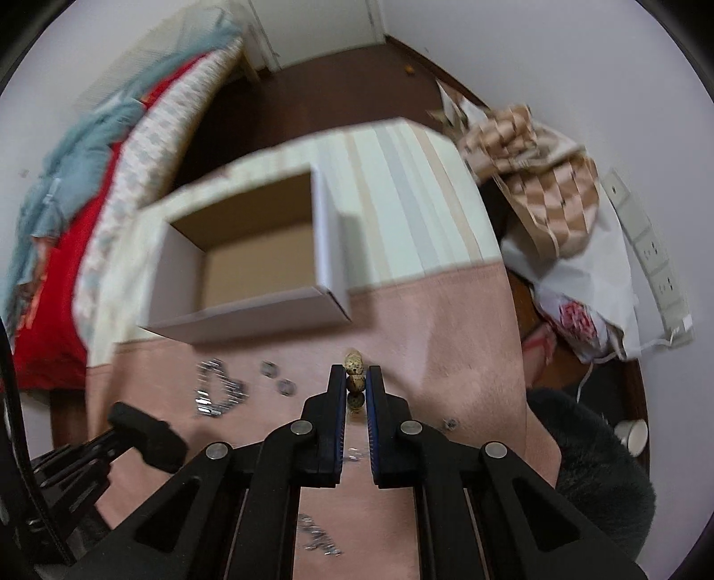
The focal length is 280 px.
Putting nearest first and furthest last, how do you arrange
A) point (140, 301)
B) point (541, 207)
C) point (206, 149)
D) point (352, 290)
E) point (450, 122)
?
point (352, 290), point (140, 301), point (541, 207), point (450, 122), point (206, 149)

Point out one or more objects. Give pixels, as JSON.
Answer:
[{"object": "silver chain bracelet", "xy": [214, 388]}]

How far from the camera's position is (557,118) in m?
0.49

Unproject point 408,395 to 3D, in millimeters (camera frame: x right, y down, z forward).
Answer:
(41, 71, 201)

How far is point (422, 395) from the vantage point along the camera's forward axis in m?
0.20

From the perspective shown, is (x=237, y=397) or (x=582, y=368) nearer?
(x=237, y=397)

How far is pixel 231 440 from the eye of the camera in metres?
0.21

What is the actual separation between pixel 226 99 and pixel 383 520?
7.625 ft

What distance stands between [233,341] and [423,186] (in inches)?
9.67

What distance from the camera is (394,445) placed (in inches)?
2.82

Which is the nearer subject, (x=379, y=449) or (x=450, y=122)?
(x=379, y=449)

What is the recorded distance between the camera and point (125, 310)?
290 millimetres

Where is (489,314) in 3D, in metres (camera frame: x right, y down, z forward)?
(0.111, 0.009, 0.210)

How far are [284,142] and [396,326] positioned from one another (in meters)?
1.15

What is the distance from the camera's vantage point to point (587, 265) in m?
0.44

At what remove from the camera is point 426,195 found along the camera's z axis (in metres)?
0.26

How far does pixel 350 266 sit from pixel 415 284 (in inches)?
2.40

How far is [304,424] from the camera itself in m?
0.08
